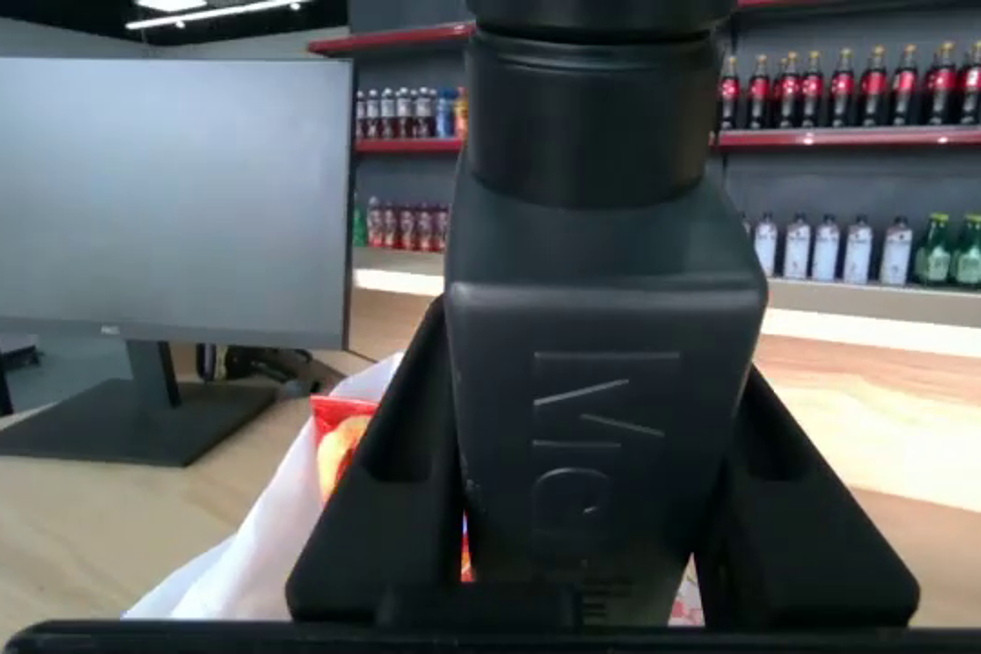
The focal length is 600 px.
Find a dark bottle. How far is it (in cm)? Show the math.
Location: (972, 75)
Endpoints: (973, 44), (973, 122)
Span in the image = 122 - 44 = 78 px
Actual span ≈ 18.8 cm
Depth = focal length · actual span / span in the image = 600 · 18.8 / 78 = 144.6 cm
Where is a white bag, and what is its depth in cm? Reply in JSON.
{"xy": [226, 587], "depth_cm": 28.5}
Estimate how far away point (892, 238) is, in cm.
150.5
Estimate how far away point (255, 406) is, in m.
0.67
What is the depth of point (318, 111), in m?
0.57
